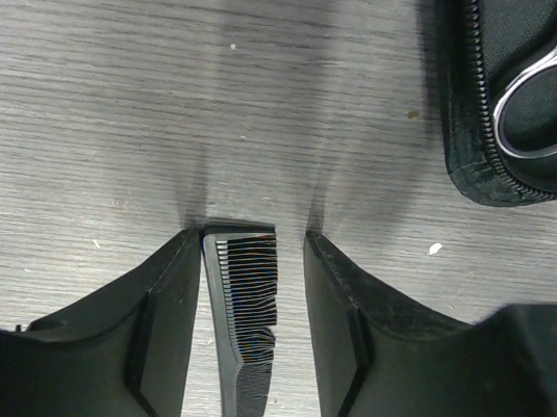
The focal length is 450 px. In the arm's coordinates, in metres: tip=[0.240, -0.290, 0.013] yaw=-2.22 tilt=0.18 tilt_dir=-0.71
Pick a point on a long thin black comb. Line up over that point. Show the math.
Long thin black comb: pixel (237, 245)
Going straight down, the gripper lands at: (248, 242)
Error right in the image ~ -0.003 m
Error up in the image ~ 0.000 m
Image right, in the arm's axes = (cos(yaw), sin(yaw)) = (cos(-2.22), sin(-2.22)) = (-0.605, -0.797)
Image up, in the arm's axes = (-sin(yaw), cos(yaw)) = (0.797, -0.605)
Move = error right * image right + error up * image up = -0.003 * (-0.605, -0.797) + 0.000 * (0.797, -0.605) = (0.002, 0.002) m
Goal = tip + move = (0.240, -0.290) + (0.002, 0.002) = (0.242, -0.288) m
Distance to move = sqrt(0.002**2 + 0.002**2) = 0.003 m
Lined up before moving (within 0.02 m)? 0.003 < 0.02, so yes
